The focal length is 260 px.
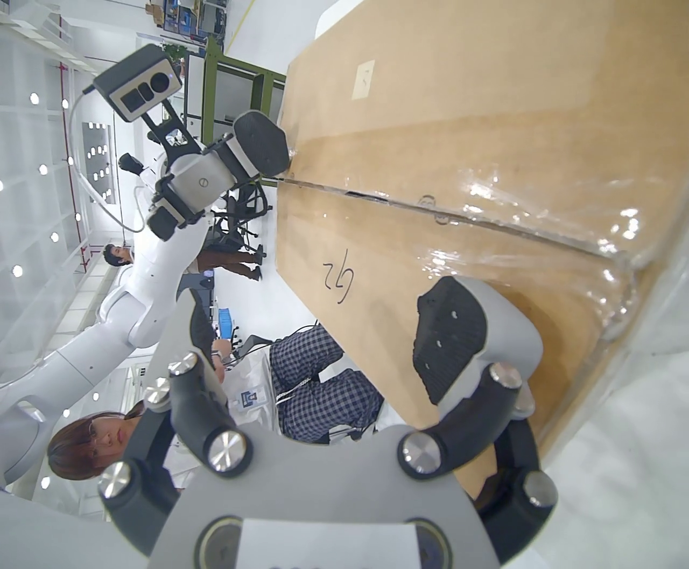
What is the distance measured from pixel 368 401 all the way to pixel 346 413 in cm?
8.3

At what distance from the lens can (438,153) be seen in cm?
11.2

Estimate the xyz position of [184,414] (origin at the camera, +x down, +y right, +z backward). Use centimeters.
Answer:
(3.7, -3.9, -6.6)

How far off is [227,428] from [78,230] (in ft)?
24.880

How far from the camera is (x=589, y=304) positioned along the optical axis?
6.9 cm

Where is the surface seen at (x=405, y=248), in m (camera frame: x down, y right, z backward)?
(-0.014, 0.038, -0.138)

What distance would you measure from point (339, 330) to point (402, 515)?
16.3cm

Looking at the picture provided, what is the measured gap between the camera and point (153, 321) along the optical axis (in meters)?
0.477

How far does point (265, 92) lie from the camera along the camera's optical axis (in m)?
1.409

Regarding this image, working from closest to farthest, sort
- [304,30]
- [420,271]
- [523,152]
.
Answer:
[523,152]
[420,271]
[304,30]

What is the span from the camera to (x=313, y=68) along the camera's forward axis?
0.215 meters

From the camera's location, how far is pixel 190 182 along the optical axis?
0.252m

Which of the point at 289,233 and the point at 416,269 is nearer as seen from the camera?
the point at 416,269

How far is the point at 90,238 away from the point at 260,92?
6.302 meters

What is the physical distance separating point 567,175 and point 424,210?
0.190 feet

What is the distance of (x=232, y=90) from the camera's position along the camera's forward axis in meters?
1.458

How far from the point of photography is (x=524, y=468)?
0.201 feet

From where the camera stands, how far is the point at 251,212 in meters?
3.228

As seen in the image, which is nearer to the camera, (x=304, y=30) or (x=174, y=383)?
(x=174, y=383)

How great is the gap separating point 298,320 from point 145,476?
7.506 feet

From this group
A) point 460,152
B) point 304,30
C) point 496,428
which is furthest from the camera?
point 304,30

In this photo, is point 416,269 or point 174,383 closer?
point 174,383

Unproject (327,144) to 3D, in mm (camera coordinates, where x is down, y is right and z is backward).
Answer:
(-103, -5, -202)
